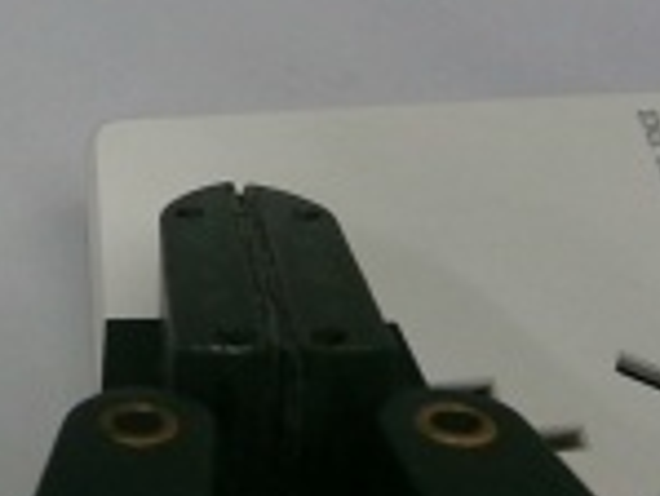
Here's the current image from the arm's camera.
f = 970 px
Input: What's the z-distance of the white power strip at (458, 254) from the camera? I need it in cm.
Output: 12.7 cm
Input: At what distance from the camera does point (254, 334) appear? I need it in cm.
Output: 8.0 cm
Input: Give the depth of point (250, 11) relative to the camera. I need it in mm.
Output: 172 mm
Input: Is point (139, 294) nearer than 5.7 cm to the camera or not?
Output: no
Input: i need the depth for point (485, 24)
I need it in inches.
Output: 7.0 in
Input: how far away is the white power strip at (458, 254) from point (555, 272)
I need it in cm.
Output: 1.2 cm
